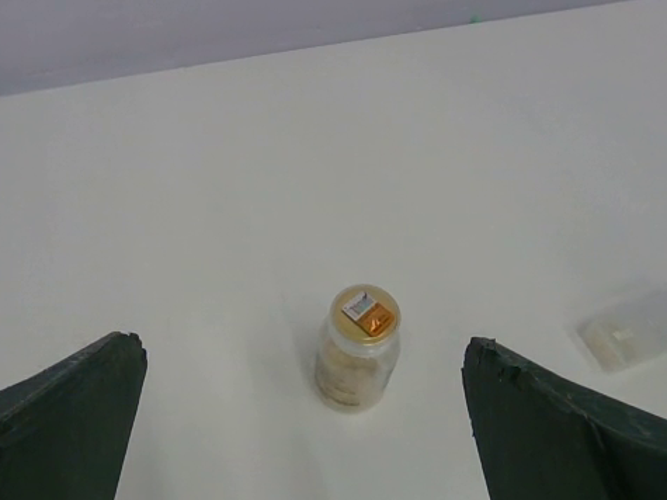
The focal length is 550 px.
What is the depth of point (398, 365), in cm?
39.1
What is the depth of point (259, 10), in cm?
56.0
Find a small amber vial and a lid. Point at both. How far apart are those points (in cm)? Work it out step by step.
Small amber vial: pixel (358, 354), depth ≈ 30.6 cm
Lid: pixel (364, 315), depth ≈ 30.3 cm
Offset across the image ≈ 2.2 cm
Depth offset = 30.6 - 30.3 = 0.3 cm
Distance = √(offset across the image² + depth offset²) = √(2.2² + 0.3²) = 2.2 cm
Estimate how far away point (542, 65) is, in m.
0.59
